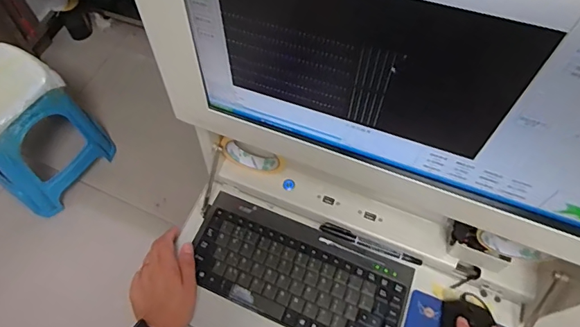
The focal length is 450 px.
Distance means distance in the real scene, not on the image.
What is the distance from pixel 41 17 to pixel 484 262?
2050mm

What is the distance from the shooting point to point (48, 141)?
1.75 meters

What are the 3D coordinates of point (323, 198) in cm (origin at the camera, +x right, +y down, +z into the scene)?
(4.5, 4.9, 66.1)

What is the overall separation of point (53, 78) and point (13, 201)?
1.859 feet

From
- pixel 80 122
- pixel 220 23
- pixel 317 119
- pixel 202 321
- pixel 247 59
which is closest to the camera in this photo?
pixel 220 23

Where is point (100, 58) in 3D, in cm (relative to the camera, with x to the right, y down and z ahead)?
(-89.6, -49.1, 200.0)

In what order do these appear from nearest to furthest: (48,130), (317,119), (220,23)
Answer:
(220,23) → (317,119) → (48,130)

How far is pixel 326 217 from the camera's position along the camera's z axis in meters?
0.66

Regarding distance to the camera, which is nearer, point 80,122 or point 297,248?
point 297,248

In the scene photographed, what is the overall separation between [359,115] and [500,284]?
0.37 meters

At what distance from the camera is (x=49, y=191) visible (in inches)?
57.81

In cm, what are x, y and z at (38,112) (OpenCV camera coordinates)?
(-76.8, -15.5, 128.7)

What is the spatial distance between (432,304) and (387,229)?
10.7 centimetres

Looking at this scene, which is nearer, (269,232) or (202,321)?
(202,321)

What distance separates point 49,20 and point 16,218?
957 millimetres

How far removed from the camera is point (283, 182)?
0.66 m

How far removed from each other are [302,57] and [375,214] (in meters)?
0.34

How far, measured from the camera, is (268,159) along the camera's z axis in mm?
667

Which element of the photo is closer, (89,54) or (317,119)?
(317,119)

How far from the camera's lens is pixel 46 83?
1.29m

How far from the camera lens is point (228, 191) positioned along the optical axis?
2.252 ft

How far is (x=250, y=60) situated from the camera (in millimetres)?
380

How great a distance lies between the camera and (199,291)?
1.974 feet
